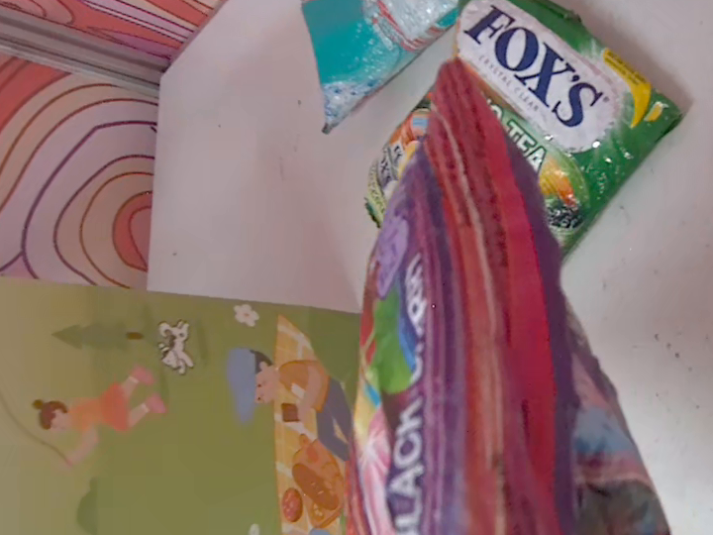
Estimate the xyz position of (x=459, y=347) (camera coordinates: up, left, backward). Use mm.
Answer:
(-9, -13, -81)

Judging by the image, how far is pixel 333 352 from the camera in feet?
1.347

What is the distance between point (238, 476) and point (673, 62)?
26.4cm

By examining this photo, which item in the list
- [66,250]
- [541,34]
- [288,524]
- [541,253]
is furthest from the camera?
[66,250]

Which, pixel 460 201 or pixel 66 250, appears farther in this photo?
pixel 66 250

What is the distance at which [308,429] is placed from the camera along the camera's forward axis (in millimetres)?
374

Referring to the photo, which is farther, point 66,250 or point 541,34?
point 66,250

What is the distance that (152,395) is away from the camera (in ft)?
1.055

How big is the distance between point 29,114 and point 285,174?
0.424 metres

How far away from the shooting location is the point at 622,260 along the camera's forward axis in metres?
0.270

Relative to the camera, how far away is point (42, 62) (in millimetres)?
853

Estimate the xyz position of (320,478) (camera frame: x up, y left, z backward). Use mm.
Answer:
(-104, 15, -368)

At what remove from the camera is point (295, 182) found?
0.536 meters

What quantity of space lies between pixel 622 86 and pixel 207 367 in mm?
230

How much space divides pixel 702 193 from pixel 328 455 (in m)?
0.237

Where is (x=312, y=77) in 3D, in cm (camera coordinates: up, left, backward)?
(13.9, 2.9, -53.7)

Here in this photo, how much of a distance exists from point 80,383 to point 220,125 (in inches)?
16.24

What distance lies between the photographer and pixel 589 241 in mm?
286

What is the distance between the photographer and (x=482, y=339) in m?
0.080

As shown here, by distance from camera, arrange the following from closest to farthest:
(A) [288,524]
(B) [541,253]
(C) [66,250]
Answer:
(B) [541,253] → (A) [288,524] → (C) [66,250]

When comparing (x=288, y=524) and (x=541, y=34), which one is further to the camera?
(x=288, y=524)

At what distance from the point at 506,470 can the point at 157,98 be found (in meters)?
0.912

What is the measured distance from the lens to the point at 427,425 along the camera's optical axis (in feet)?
0.267
